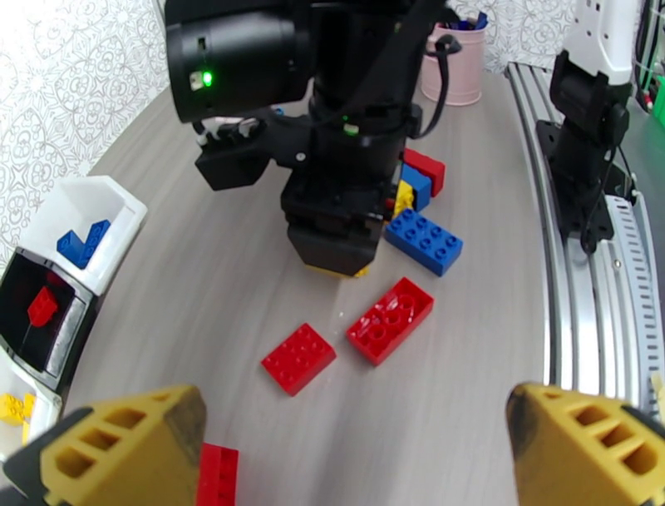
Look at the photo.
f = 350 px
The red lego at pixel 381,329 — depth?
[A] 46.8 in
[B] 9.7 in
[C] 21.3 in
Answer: B
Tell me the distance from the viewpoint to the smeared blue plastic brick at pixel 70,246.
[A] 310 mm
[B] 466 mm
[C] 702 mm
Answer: A
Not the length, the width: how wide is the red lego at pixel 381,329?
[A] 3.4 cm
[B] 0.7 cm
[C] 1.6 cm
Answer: A
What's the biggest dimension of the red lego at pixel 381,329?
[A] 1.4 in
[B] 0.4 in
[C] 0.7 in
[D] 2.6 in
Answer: D
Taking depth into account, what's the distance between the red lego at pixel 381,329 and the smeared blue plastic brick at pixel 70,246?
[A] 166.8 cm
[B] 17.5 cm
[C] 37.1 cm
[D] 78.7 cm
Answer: C
